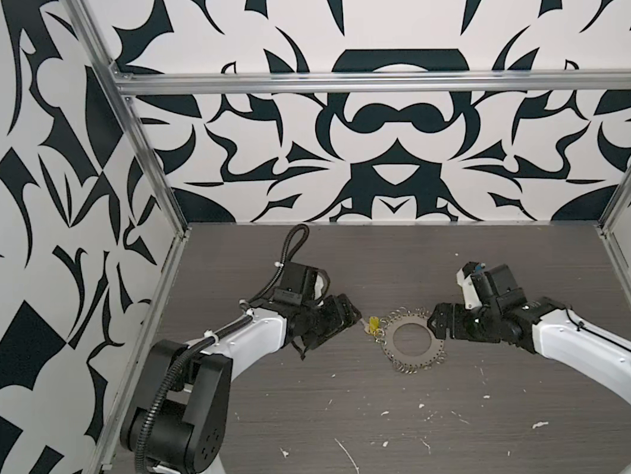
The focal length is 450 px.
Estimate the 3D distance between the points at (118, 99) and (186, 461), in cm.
81.9
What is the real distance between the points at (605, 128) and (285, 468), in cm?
102.1
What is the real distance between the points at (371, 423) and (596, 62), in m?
0.874
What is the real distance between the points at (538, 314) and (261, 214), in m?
0.842
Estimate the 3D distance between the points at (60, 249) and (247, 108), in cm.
47.1
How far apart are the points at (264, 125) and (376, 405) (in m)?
0.676
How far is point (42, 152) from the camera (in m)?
0.759
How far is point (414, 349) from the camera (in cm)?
98.6
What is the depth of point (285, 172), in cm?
114.1
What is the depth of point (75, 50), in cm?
86.3
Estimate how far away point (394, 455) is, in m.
0.857
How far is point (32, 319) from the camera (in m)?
0.761
